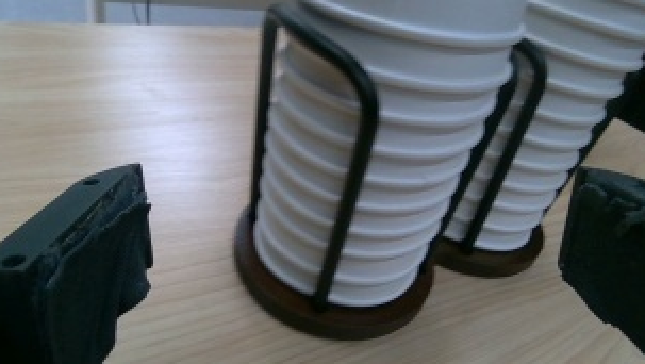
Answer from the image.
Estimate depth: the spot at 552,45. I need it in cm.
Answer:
20.2
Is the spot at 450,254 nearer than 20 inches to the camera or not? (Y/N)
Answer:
Y
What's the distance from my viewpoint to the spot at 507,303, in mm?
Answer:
255
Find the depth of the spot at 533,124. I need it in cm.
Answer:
22.2
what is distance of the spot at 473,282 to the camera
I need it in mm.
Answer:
264
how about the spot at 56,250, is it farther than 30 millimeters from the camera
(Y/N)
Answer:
Y
